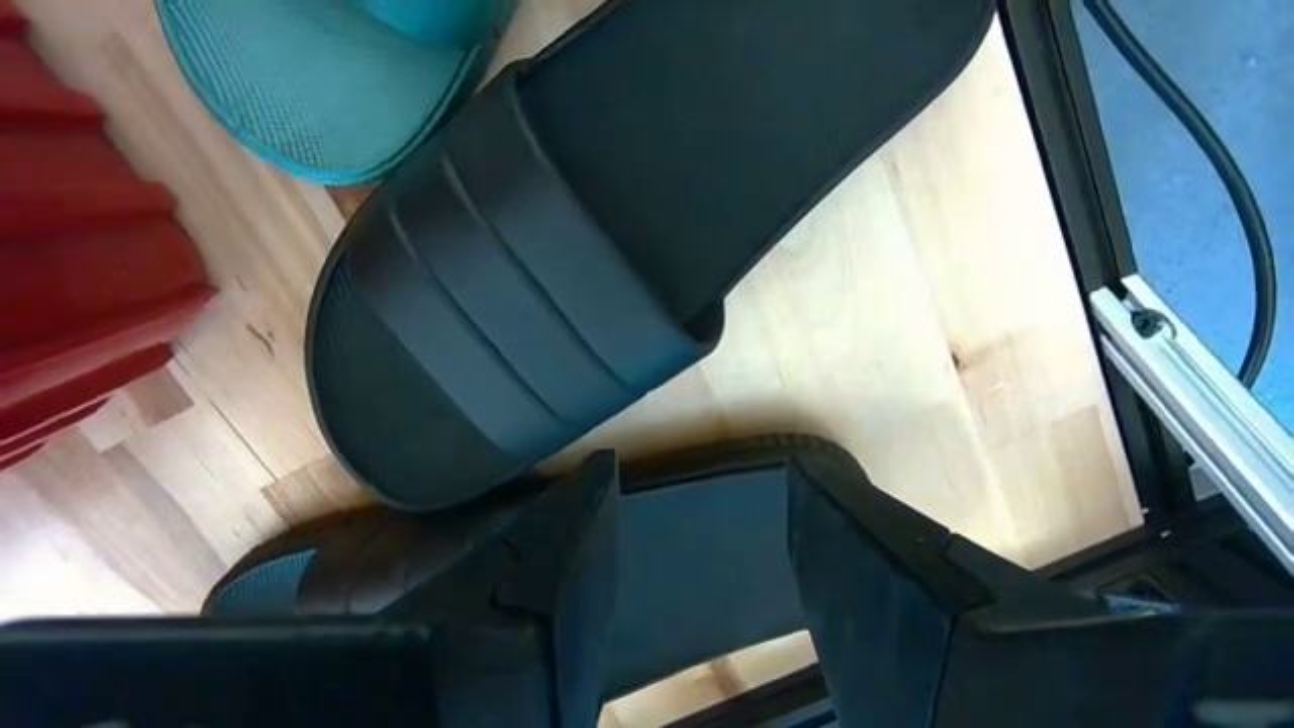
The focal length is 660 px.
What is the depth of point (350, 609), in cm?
21.5
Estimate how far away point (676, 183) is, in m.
0.20
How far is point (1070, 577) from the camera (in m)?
0.28
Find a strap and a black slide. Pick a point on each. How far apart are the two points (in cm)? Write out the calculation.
Strap: pixel (506, 292), depth ≈ 18.7 cm
Black slide: pixel (540, 259), depth ≈ 18.3 cm
Gap in the image plane ≈ 1.4 cm
Depth gap = 18.7 - 18.3 = 0.4 cm
Total distance = √(gap in the image plane² + depth gap²) = √(1.4² + 0.4²) = 1.5 cm
